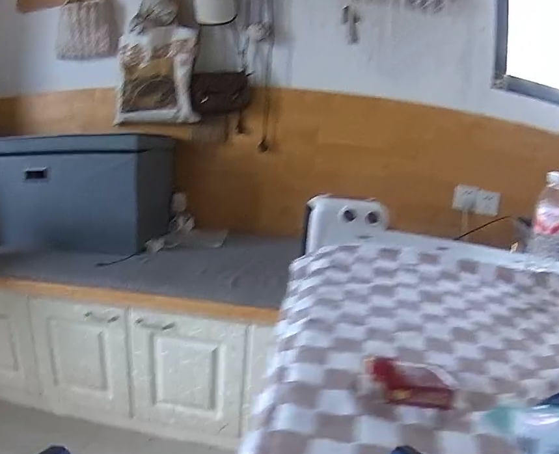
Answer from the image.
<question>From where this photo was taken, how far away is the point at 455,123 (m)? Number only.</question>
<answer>1.62</answer>
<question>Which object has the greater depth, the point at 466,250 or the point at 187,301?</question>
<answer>point at 187,301</answer>
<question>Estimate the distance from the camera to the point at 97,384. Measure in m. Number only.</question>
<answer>1.37</answer>
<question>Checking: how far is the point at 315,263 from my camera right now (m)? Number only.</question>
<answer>0.82</answer>
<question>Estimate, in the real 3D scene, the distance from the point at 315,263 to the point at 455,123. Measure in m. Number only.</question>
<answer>1.08</answer>
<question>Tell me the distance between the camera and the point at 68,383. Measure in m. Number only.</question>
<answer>1.39</answer>
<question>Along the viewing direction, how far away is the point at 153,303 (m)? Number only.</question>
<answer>1.24</answer>
